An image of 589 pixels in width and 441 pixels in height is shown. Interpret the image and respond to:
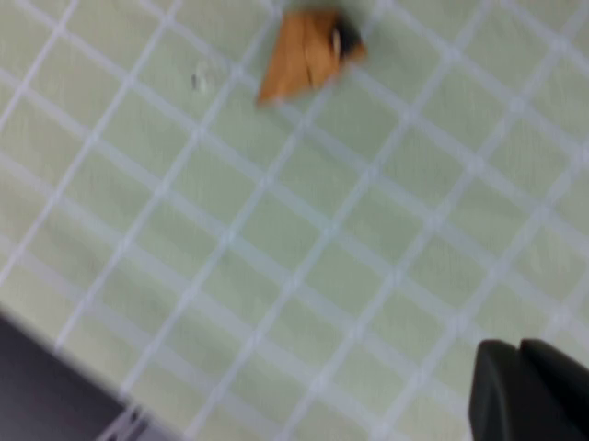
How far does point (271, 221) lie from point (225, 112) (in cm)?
6.9

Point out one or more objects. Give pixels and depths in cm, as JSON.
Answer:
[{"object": "brown triangular snack", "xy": [308, 50], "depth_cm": 31.0}]

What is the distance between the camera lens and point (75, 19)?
316mm

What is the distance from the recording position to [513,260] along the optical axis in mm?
327

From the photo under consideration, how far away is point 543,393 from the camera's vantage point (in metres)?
0.091

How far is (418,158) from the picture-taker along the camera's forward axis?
0.319 m

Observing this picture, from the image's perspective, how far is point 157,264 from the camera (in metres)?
0.333

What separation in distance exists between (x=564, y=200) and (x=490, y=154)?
5.1 centimetres

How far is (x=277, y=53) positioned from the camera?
313mm

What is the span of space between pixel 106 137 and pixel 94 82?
0.104 feet

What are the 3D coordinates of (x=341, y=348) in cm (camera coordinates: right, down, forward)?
(3.4, 7.5, 34.0)

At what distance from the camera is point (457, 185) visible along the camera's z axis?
0.320 meters

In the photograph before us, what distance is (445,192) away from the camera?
1.051 feet

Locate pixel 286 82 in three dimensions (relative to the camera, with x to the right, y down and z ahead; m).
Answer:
(0.000, -0.082, 0.313)

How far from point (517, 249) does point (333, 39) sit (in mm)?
161
